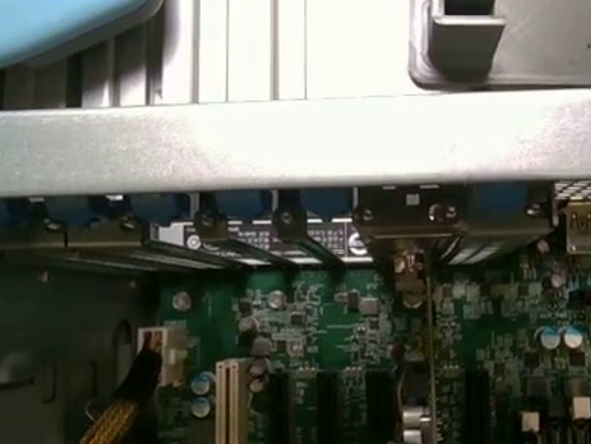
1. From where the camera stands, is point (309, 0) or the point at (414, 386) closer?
point at (414, 386)
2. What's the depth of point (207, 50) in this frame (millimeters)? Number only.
300
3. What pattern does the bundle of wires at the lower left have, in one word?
Striped
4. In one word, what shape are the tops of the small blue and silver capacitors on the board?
Round
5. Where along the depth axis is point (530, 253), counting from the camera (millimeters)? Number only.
244
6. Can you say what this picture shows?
It shows the inside of an open desktop computer, with a metal bar running across above a row of expansion slots and a circuit board.
